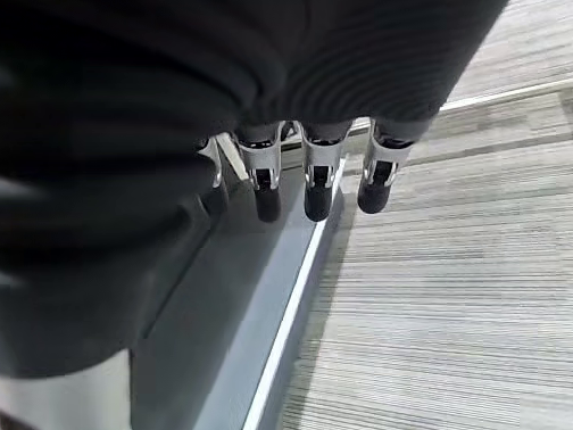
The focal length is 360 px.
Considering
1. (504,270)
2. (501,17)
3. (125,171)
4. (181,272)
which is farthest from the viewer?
(501,17)

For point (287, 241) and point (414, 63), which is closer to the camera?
point (414, 63)

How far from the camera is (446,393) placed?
0.530m

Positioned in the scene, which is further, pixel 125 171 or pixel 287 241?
pixel 287 241

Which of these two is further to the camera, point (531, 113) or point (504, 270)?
point (531, 113)

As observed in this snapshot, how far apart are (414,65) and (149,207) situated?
5.8 centimetres

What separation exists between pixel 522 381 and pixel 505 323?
0.093 meters

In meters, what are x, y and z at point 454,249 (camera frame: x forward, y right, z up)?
(0.692, 0.325, -0.068)

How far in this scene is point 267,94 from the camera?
0.254 feet

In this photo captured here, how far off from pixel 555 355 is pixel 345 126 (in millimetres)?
585

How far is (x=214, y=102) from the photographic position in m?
0.067

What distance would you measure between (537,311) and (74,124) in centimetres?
68.8

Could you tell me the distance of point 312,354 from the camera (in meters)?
0.659

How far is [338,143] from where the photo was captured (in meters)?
0.142

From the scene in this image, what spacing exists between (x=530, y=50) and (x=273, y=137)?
3.802 feet

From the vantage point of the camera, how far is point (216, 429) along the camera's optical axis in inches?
18.28

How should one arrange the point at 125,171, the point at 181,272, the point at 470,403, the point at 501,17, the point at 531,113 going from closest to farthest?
the point at 125,171, the point at 470,403, the point at 181,272, the point at 531,113, the point at 501,17

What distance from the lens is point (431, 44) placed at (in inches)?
2.71

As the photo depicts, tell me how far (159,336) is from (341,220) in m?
0.480

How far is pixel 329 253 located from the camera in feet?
2.652

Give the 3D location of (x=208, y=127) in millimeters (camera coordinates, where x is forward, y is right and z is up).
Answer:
(71, -15, 17)

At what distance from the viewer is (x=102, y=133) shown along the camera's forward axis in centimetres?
5.4

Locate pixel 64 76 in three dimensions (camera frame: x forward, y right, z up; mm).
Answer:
(48, -29, 18)
